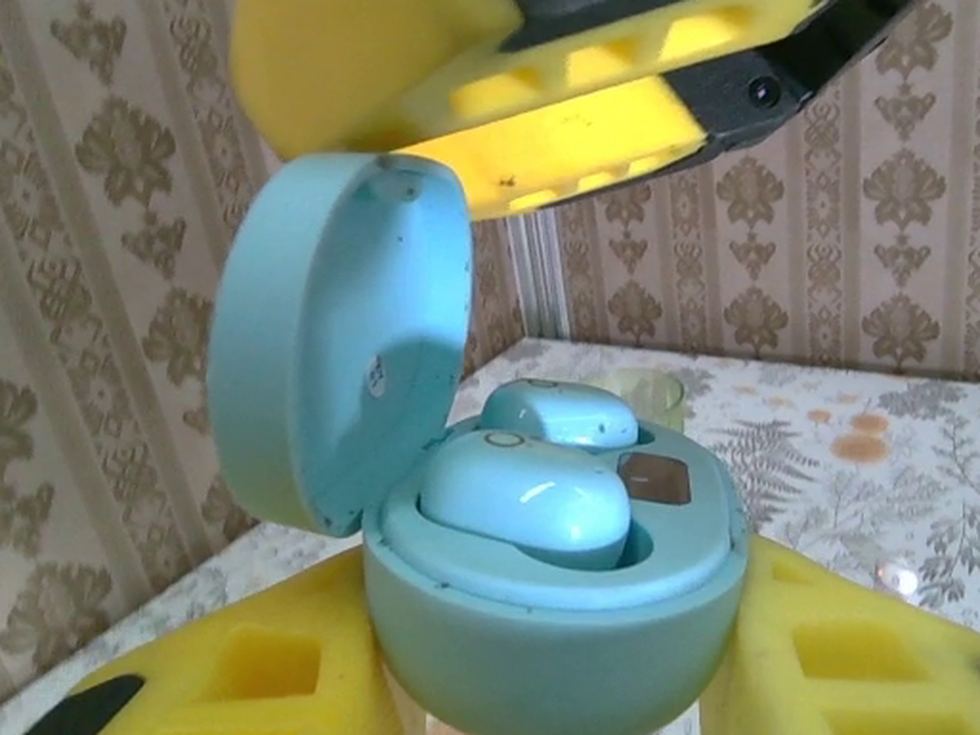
Based on the photo, the length of the earbud at pixel [547, 499] is estimated at 2.1 cm.
From the lens, the light blue charging case is about 7.6 cm away.
